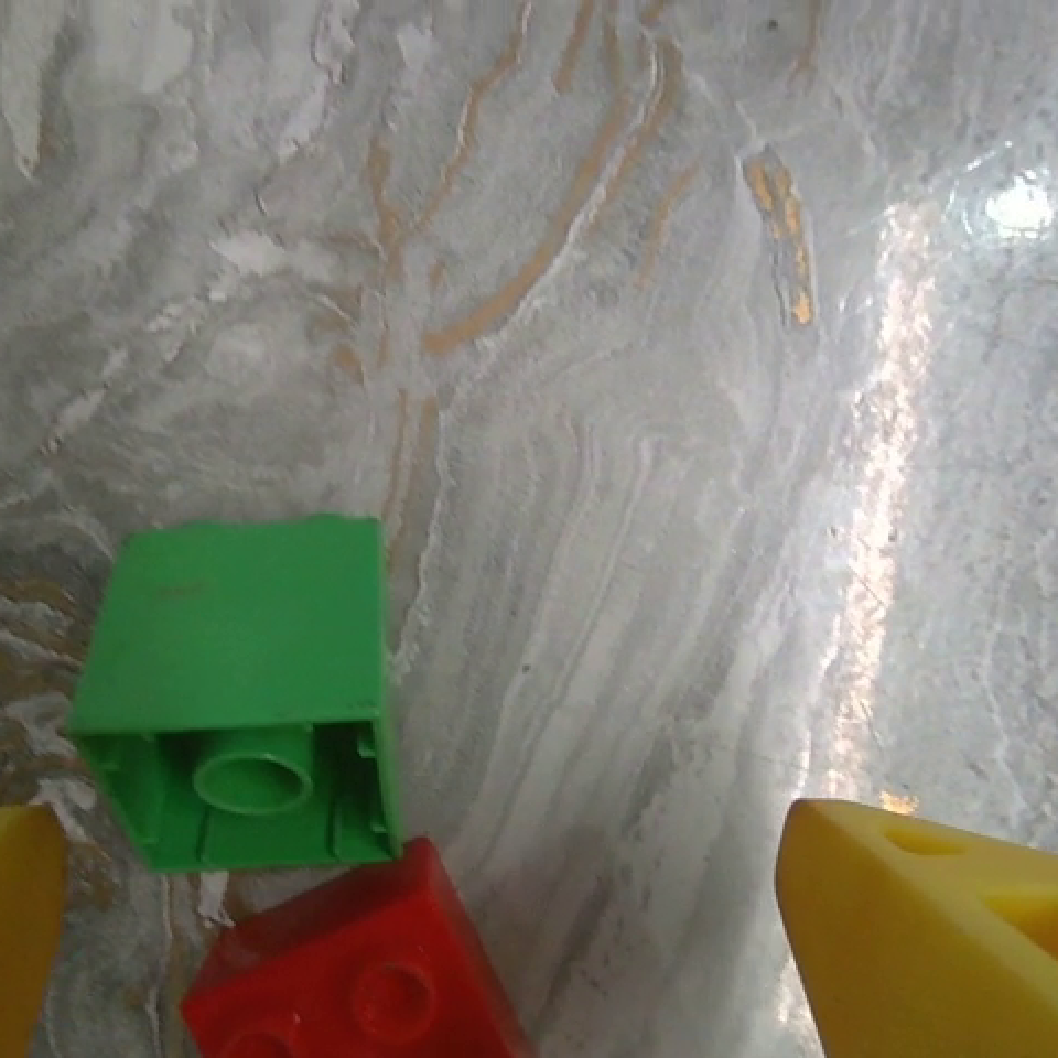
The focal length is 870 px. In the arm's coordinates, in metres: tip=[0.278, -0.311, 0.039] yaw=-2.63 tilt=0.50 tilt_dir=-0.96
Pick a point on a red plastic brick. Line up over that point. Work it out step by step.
Red plastic brick: pixel (351, 981)
Spot straight below the gripper: (426, 802)
Gap right in the picture ≈ -0.007 m
Gap up in the picture ≈ -0.015 m
Picture right, in the arm's axes = (cos(yaw), sin(yaw)) = (cos(-2.63), sin(-2.63)) = (-0.872, -0.490)
Picture up, in the arm's axes = (-sin(yaw), cos(yaw)) = (0.490, -0.872)
Move = gap right · picture right + gap up · picture up = -0.007 · (-0.872, -0.490) + (-0.015) · (0.490, -0.872) = (-0.001, 0.017) m
Target = tip + move = (0.278, -0.311) + (-0.001, 0.017) = (0.277, -0.294) m
Length of the move = √((-0.001)² + 0.017²) = 0.017 m
Lined up before moving (within 0.02 m)? 0.017 < 0.02, so yes
